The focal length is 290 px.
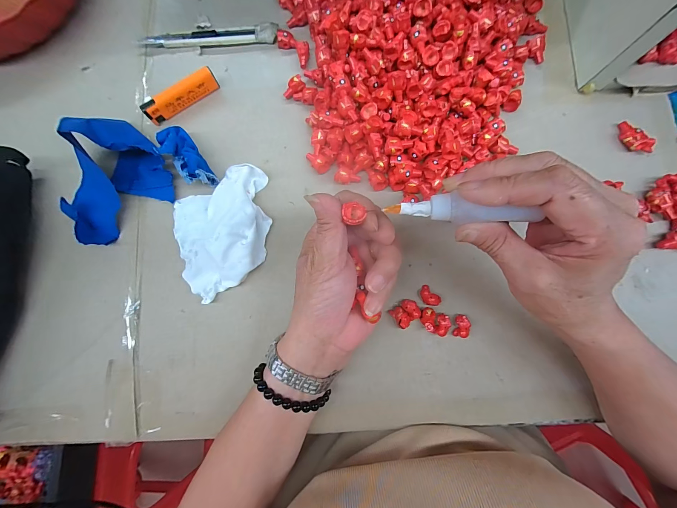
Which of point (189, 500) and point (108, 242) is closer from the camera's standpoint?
point (189, 500)

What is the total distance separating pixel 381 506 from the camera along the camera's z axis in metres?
0.204

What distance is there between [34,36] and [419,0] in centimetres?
40.5

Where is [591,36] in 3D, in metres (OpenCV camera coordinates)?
(0.254, -0.218, 0.289)

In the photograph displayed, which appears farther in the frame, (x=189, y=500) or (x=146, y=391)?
(x=146, y=391)

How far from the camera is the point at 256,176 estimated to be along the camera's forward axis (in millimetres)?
292

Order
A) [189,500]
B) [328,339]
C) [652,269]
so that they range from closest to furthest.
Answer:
[328,339]
[189,500]
[652,269]

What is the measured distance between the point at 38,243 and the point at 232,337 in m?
0.232

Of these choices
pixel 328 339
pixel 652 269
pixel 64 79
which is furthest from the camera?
pixel 64 79

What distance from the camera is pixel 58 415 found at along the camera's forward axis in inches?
11.25

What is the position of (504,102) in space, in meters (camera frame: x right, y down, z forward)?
(0.169, -0.154, 0.293)

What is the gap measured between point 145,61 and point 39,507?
648mm

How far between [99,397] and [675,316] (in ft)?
1.822

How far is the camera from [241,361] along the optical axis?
0.915ft

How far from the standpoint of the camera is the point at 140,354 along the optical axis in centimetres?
28.3

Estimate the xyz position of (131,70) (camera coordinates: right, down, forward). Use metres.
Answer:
(-0.237, -0.209, 0.330)

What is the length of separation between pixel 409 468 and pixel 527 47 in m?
0.420

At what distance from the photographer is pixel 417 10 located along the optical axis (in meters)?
0.278

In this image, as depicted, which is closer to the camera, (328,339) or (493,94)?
(328,339)

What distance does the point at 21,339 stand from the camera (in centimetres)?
29.4

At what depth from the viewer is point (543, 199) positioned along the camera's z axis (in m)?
0.146

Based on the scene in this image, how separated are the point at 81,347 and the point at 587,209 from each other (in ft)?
1.370

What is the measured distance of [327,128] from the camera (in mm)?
290
